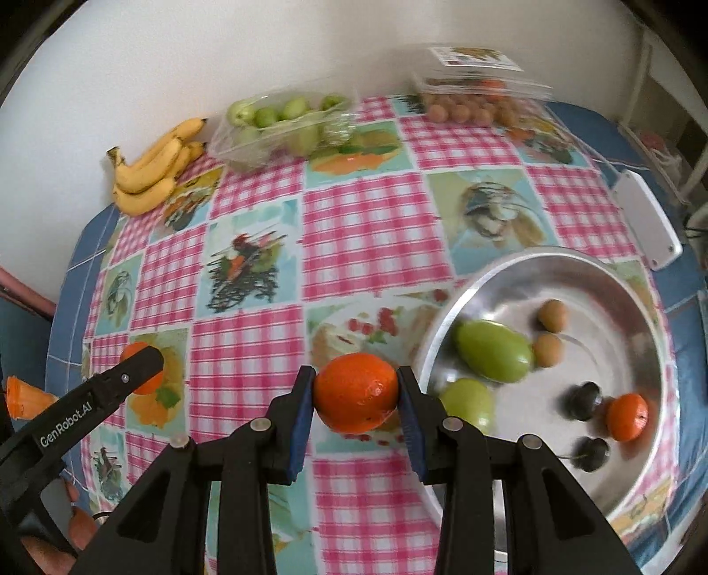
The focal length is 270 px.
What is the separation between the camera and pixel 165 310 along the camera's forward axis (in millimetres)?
250

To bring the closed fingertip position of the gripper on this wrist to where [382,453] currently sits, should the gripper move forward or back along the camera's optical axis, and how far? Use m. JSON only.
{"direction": "forward", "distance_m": 0.038}

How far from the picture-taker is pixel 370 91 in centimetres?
31.1

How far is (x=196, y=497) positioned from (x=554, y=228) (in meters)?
0.301

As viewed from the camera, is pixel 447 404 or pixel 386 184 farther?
pixel 386 184

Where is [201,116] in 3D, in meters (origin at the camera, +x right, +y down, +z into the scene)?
(-0.242, -0.301, 0.307)

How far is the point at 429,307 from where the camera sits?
19.7cm

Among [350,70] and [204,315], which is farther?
[350,70]

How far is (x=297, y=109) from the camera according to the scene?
284 mm

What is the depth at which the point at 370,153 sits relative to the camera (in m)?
0.265

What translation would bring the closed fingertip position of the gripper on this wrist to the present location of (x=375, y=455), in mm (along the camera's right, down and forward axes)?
(15, 69, 38)

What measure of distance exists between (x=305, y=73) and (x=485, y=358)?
41.4 cm

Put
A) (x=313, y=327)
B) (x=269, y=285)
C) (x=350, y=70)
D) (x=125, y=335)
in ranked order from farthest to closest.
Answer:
(x=350, y=70)
(x=125, y=335)
(x=269, y=285)
(x=313, y=327)

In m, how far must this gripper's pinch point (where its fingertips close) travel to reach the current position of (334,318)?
0.085

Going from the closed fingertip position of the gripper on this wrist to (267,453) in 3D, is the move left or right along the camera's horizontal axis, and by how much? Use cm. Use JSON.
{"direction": "left", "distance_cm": 2.5}

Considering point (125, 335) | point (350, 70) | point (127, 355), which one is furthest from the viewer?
point (350, 70)

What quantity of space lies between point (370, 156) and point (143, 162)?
37.1cm

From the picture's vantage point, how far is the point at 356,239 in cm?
23.0

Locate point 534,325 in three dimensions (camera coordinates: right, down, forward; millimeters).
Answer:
(139, 17, 174)

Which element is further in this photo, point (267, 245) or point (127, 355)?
point (267, 245)

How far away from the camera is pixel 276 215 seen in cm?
25.8

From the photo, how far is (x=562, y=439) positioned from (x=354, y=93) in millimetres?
387

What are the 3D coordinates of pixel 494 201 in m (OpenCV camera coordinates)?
(0.133, -0.096, 0.217)

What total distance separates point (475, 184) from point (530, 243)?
0.079 m

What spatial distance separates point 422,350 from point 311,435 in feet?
0.334

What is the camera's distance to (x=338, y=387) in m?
0.099

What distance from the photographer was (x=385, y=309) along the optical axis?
0.203m
